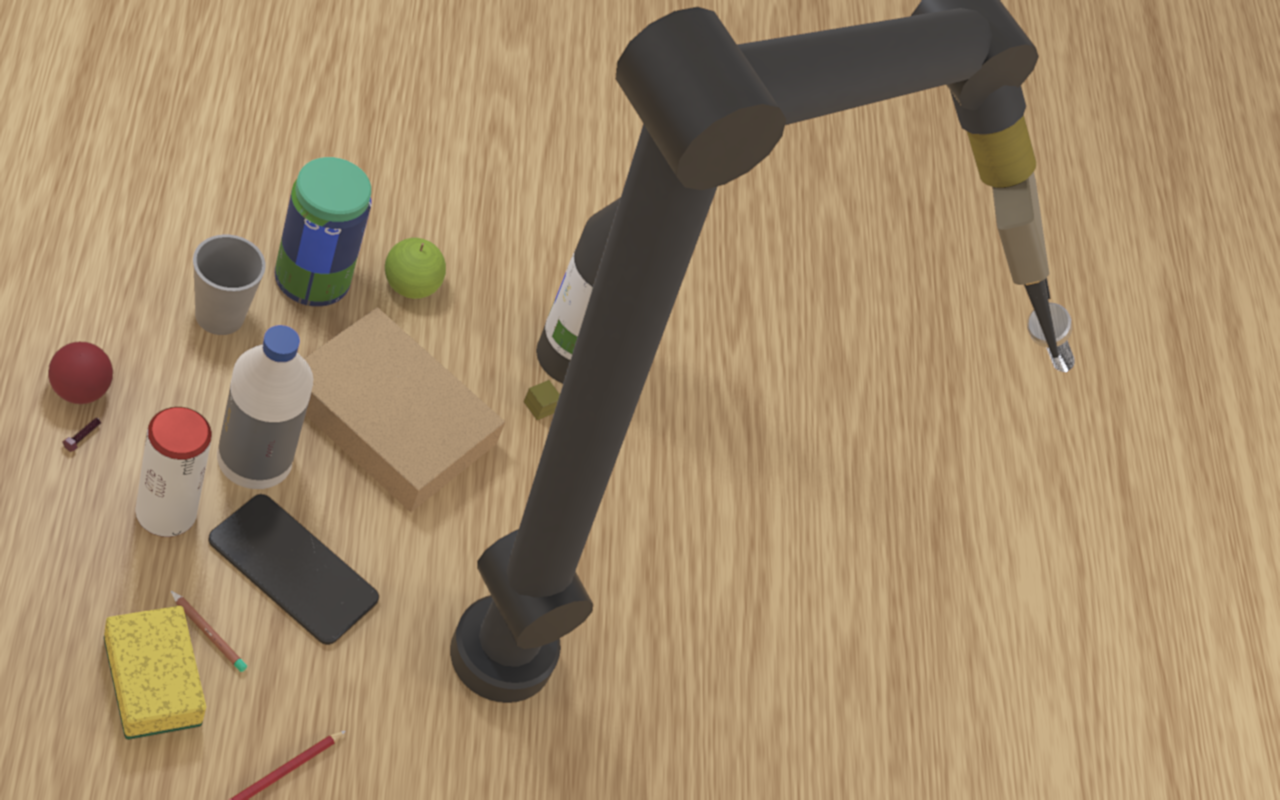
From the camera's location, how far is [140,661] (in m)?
1.61

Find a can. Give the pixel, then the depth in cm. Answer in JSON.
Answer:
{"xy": [173, 471], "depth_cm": 163.8}

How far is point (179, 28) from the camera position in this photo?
6.805 feet

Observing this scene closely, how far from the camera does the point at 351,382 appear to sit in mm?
1827

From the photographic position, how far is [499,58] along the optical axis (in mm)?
2183

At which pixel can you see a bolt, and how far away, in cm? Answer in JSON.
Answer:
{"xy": [80, 435], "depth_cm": 174.9}

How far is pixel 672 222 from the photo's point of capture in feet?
3.94

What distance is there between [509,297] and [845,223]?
422 millimetres

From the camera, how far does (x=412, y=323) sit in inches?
76.26

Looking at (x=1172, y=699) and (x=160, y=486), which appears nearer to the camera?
(x=160, y=486)

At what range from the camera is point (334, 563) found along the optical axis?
1.75 m

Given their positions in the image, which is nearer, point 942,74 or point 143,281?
point 942,74

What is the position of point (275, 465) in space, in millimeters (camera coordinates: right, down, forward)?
(-327, 59, 1756)

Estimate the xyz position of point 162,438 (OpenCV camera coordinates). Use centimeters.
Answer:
(-39.6, 3.2, 162.6)

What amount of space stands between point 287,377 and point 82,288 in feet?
0.99

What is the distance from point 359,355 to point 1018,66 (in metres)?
0.68

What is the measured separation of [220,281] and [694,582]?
0.54 metres

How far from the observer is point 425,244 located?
1928 mm

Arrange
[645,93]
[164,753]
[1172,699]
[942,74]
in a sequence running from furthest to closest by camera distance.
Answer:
[1172,699] → [164,753] → [942,74] → [645,93]
